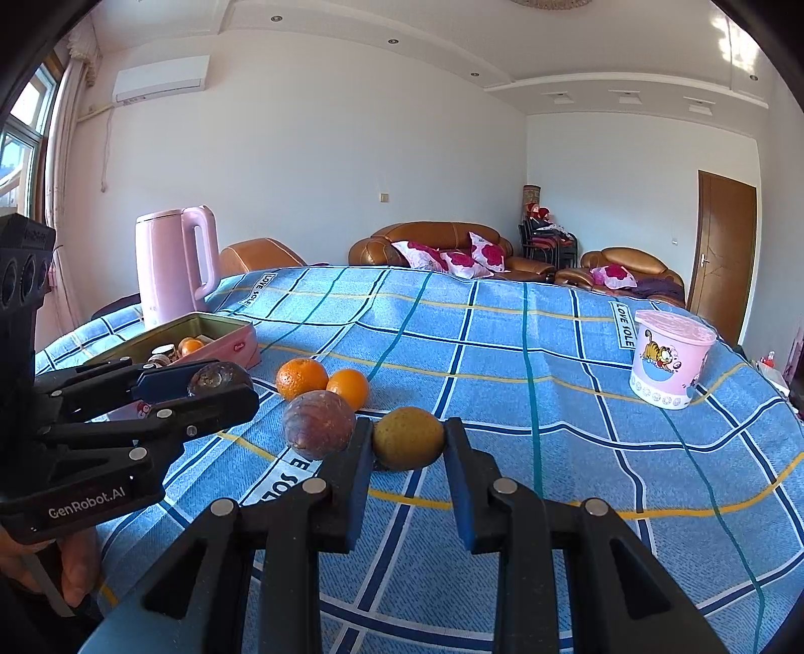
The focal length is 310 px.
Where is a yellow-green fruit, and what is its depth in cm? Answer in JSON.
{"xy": [408, 439], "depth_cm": 10.6}
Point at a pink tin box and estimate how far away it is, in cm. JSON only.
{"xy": [666, 364], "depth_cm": 22.4}
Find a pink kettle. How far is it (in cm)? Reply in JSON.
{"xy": [169, 271], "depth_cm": 41.6}
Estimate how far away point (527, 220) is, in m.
3.62
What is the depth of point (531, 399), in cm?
25.5
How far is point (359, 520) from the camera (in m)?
0.08
